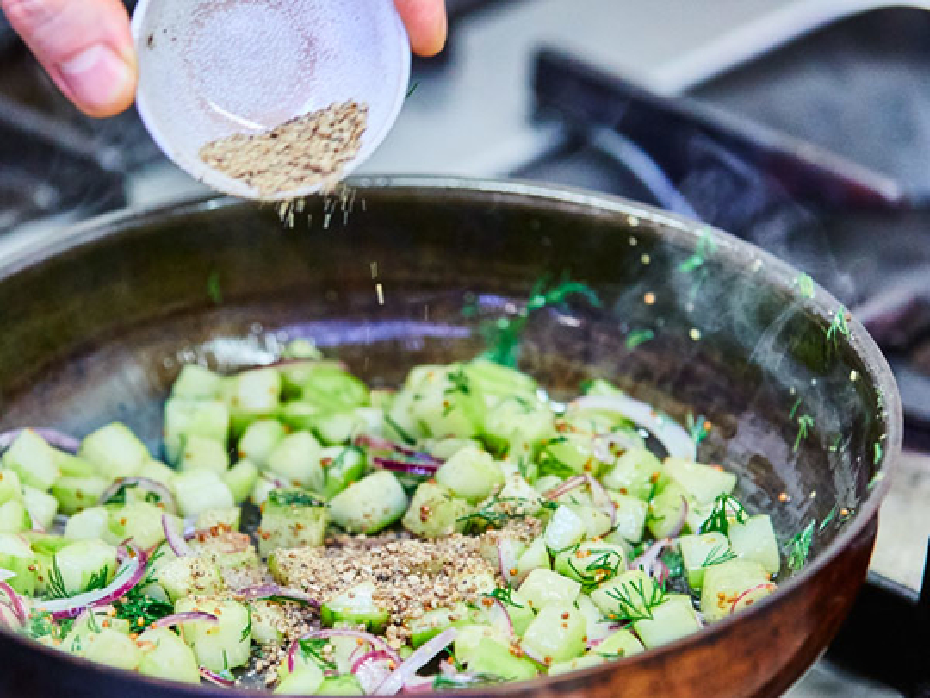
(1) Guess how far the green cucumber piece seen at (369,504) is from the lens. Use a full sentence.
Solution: The camera sees the green cucumber piece seen at (369,504) at a depth of 446mm.
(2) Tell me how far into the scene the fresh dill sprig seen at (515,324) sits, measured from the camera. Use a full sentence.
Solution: From the lens, the fresh dill sprig seen at (515,324) is about 508mm away.
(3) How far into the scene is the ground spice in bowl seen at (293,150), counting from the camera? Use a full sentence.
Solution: As far as I can tell, the ground spice in bowl seen at (293,150) is 435mm from the camera.
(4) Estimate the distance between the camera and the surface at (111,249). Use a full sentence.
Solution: The estimated depth of the surface at (111,249) from the camera is 488mm.
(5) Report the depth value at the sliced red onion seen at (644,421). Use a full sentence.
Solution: The depth at the sliced red onion seen at (644,421) is 475mm.
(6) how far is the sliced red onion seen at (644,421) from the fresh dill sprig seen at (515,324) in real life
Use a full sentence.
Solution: The real-world distance between the fresh dill sprig seen at (515,324) and the sliced red onion seen at (644,421) is approximately 54mm.
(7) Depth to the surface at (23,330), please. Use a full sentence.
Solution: The surface at (23,330) appears at a camera distance of 473mm.
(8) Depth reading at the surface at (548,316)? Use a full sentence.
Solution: In camera coordinates, the surface at (548,316) has a depth of 505mm.
